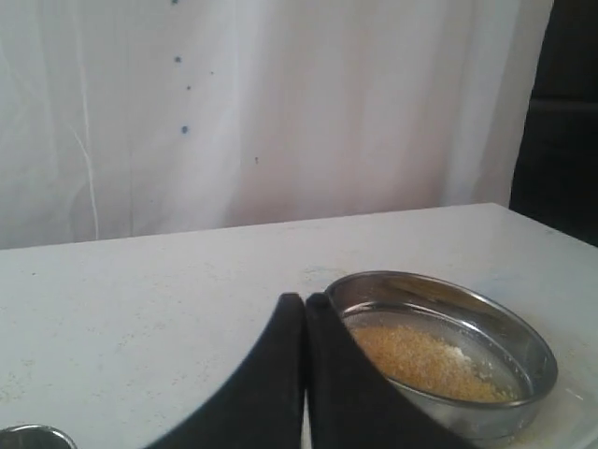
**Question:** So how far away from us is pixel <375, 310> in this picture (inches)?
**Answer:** About 20.3 in.

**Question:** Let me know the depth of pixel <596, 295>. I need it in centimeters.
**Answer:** Close to 63.2 cm.

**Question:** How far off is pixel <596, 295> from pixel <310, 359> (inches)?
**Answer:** ~26.9 in

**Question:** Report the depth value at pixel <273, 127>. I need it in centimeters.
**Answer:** That's 76.2 cm.

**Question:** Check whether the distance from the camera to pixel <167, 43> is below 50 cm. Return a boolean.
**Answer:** false

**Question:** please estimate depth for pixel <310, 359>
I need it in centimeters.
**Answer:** It's roughly 8.8 cm from the lens.

